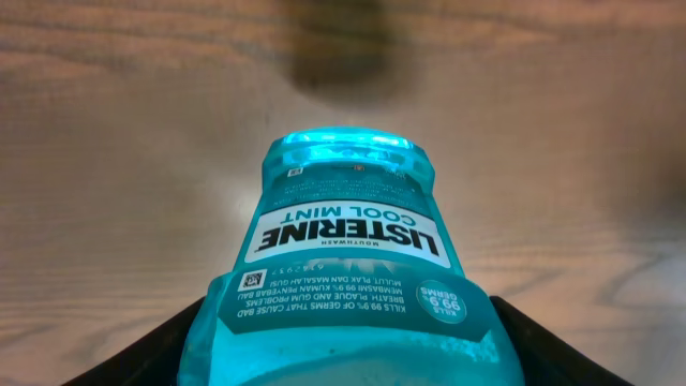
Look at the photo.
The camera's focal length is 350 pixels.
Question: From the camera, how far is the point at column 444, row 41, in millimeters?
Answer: 221 mm

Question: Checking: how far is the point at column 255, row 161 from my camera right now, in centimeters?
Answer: 24.0 cm

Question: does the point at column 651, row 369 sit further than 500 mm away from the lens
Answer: no

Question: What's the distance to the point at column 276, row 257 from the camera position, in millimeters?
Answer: 80 mm

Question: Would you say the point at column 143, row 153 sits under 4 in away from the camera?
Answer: no

